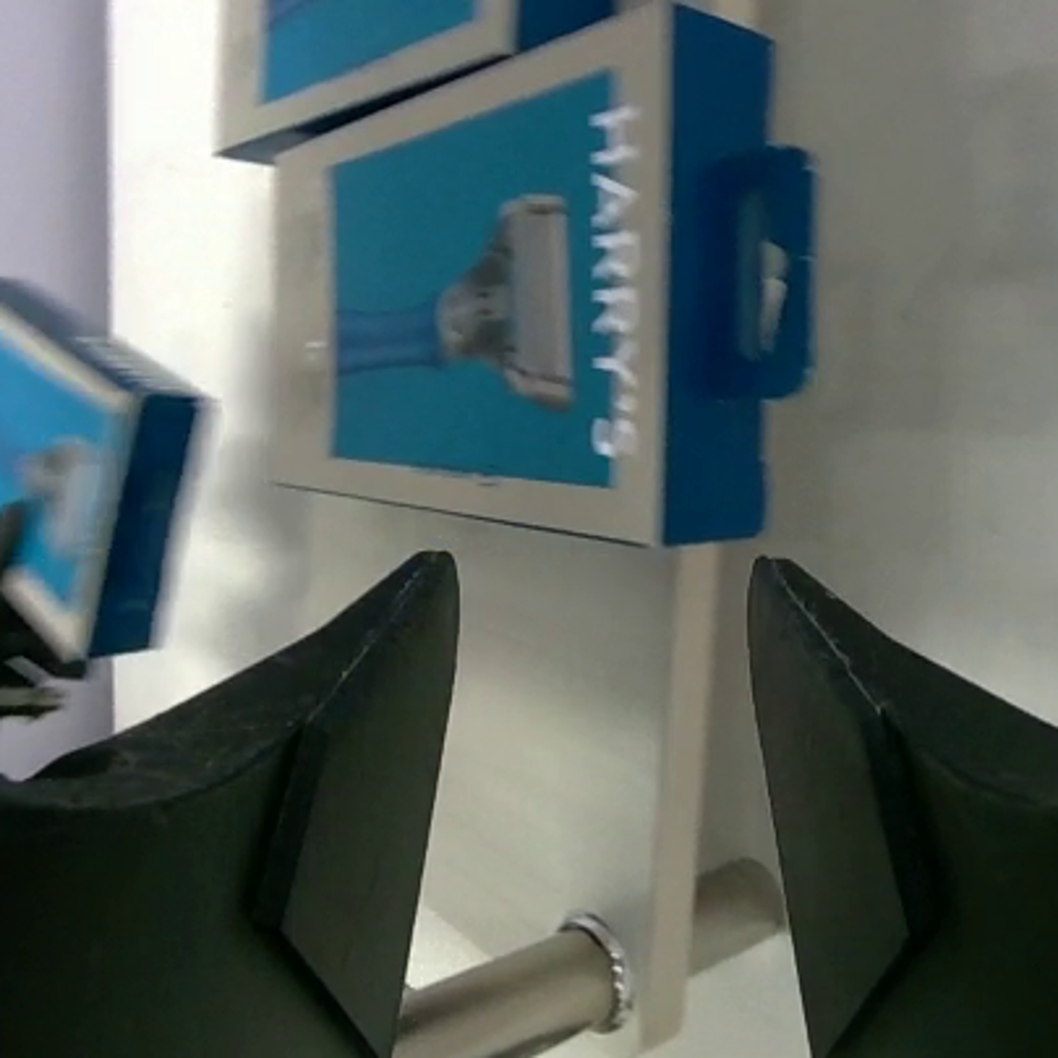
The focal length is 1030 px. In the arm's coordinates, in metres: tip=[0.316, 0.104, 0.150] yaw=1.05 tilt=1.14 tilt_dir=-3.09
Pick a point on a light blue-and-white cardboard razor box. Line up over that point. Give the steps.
Light blue-and-white cardboard razor box: pixel (542, 309)
Going straight down, the gripper lands at: (1055, 513)
Offset right in the picture ≈ -0.071 m
Offset up in the picture ≈ 0.047 m
Picture right, in the arm's axes = (cos(yaw), sin(yaw)) = (cos(1.05), sin(1.05)) = (0.498, 0.867)
Picture up, in the arm's axes = (-sin(yaw), cos(yaw)) = (-0.867, 0.498)
Move = offset right · picture right + offset up · picture up = -0.071 · (0.498, 0.867) + 0.047 · (-0.867, 0.498) = (-0.076, -0.038) m
New position = tip + move = (0.316, 0.104) + (-0.076, -0.038) = (0.240, 0.066) m
Length of the move = √((-0.076)² + (-0.038)²) = 0.085 m
Lined up before moving (within 0.02 m)? 0.085 ≥ 0.02, so no
